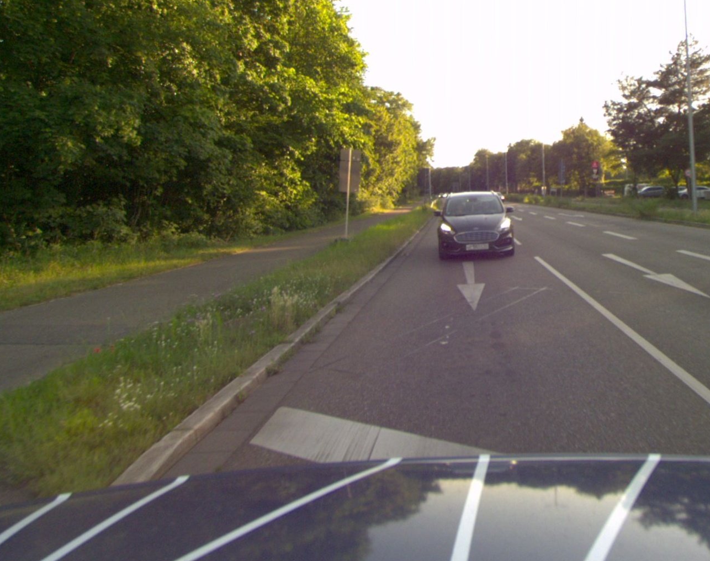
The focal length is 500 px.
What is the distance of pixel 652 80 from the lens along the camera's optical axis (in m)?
39.7

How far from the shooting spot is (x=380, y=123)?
44058 mm

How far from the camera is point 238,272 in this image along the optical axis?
12.3 meters

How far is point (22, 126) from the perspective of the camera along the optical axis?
11710mm

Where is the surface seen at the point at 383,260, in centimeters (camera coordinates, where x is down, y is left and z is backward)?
(-49, -80, -1279)

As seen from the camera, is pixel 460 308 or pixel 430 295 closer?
pixel 460 308

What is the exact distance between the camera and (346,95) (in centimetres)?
2224

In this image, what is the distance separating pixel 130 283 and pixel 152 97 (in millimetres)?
8371

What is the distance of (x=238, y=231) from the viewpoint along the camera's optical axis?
18.8m

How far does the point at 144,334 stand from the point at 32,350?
1.05 m

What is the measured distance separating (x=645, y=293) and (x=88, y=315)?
8.39 meters

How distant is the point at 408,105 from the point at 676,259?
214ft

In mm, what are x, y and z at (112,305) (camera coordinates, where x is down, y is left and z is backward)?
(306, 3660, -9435)

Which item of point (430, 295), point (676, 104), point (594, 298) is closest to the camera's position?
point (594, 298)

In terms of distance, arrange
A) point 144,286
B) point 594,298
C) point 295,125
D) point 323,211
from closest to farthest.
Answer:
point 594,298 < point 144,286 < point 295,125 < point 323,211

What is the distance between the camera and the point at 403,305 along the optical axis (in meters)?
8.12

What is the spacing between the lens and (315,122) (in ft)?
66.5

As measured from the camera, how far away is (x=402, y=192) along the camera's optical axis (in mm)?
67809

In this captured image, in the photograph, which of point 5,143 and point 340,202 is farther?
point 340,202

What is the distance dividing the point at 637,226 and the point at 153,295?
16.1 m

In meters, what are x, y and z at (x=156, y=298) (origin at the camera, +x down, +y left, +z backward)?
(0.23, 3.17, -9.82)

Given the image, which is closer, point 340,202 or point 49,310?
point 49,310

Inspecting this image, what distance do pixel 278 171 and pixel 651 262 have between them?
47.2ft
